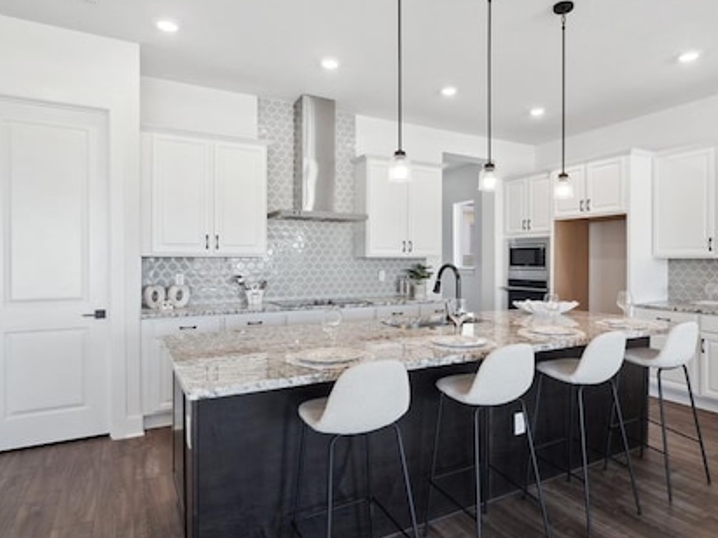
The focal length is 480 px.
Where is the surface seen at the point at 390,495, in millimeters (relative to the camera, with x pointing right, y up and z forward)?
(155, -1058, 2265)

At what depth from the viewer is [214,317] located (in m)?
3.90

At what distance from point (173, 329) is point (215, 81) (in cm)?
219

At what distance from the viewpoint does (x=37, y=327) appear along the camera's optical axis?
136 inches

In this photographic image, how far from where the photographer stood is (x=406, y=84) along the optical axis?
429 centimetres

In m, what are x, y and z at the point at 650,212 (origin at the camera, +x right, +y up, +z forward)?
(2.95, 0.58, 4.65)

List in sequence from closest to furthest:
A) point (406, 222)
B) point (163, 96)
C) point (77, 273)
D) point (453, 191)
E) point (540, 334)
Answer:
point (540, 334), point (77, 273), point (163, 96), point (406, 222), point (453, 191)

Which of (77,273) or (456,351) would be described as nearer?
(456,351)

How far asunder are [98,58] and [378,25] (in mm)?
1986

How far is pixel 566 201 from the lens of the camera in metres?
5.21

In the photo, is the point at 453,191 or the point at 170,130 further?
the point at 453,191

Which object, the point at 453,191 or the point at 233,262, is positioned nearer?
the point at 233,262

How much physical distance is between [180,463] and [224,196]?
2.50 metres

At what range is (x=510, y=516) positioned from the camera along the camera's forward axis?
2.41 m

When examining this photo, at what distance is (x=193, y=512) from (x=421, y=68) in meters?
3.48

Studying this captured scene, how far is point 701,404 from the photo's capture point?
13.3 ft

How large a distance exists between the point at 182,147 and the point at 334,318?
8.23ft

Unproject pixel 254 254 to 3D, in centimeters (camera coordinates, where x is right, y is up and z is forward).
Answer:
(-93, 14, 442)

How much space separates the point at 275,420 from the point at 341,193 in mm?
3434

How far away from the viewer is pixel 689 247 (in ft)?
14.1

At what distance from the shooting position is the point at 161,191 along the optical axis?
158 inches

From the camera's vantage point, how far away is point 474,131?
5.83 metres

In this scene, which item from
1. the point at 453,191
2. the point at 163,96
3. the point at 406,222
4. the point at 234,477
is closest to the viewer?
the point at 234,477
